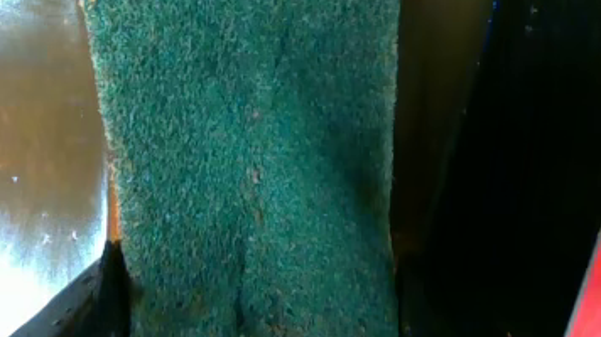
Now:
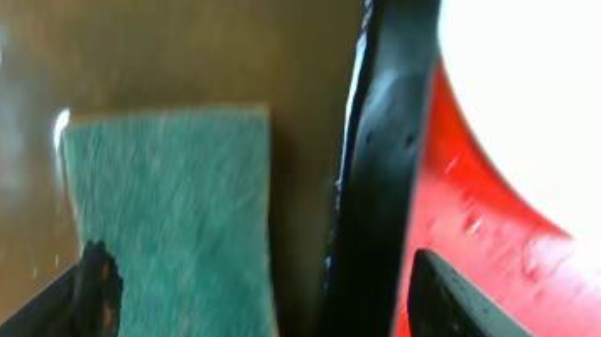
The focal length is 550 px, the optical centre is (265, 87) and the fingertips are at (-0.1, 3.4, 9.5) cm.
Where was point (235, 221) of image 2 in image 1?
[344, 30]
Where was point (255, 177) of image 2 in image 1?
out of view
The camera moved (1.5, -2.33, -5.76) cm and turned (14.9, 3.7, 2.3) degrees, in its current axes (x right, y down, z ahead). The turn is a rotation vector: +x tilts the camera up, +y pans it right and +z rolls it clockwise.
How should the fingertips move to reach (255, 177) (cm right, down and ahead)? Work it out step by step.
Match in image 1: out of view, so can't triangulate
Depth by eye ≈ 16.3 cm
Right of the camera = (x - centre x) · depth / focal length = (255 - 265) · 16.3 / 550 = -0.3 cm
Down from the camera = (y - centre y) · depth / focal length = (177 - 87) · 16.3 / 550 = 2.7 cm
Offset = (right, down, depth) - fingertips = (-0.3, 2.7, 16.3) - (-0.1, 3.4, 9.5) = (-0.2, -0.7, 6.8) cm
If I closed now, would that point be between the fingertips? no
